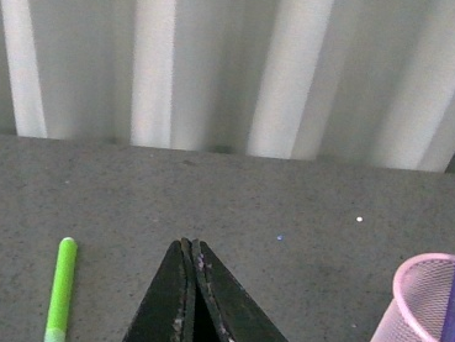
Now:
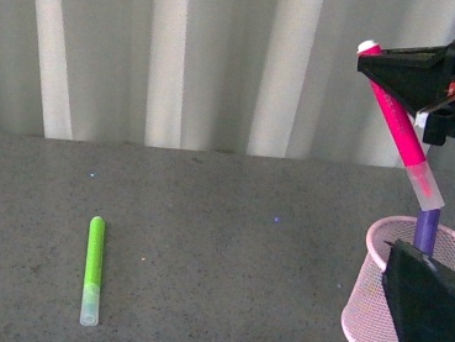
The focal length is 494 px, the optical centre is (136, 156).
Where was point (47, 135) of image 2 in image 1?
[19, 132]
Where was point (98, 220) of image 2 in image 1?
[68, 242]
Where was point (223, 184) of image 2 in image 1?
[219, 193]
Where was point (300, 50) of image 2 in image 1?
[310, 36]
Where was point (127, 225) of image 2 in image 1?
[104, 246]
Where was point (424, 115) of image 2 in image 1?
moved
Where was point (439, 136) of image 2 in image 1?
moved
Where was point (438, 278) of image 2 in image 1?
on the gripper
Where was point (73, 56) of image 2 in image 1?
[43, 43]
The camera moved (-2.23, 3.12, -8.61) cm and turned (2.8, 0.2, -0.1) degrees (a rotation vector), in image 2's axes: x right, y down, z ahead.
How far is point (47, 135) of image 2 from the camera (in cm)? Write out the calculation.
In image 1: (19, 132)
Lens distortion: small
Without the rotation = (19, 132) rotated by (-2.8, -0.2, 0.1) degrees = (17, 156)
Shift in x = 17 − 47 = -30 px
Pixels from centre = 17 − 136 = -119 px
Depth = (focal length × move right − pixels from centre × move ahead) ÷ shift = (494 × (-2.23) − (-119) × (-8.61)) ÷ (-30) = (-1101.62 − 1024.59) ÷ (-30) = -2126.21 ÷ (-30) = 70.9 cm
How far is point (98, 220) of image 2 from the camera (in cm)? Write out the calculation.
In image 1: (68, 242)
Lens distortion: small
Without the rotation = (68, 242) rotated by (-2.8, -0.2, 0.1) degrees = (65, 267)
Shift in y = 267 − 220 = 47 px
Pixels from centre = 267 − 156 = 111 px
Depth = (focal length × move down − pixels from centre × move ahead) ÷ shift = (494 × 3.12 − 111 × (-8.61)) ÷ 47 = (1541.28 − (-955.71)) ÷ 47 = 2496.99 ÷ 47 = 53.1 cm
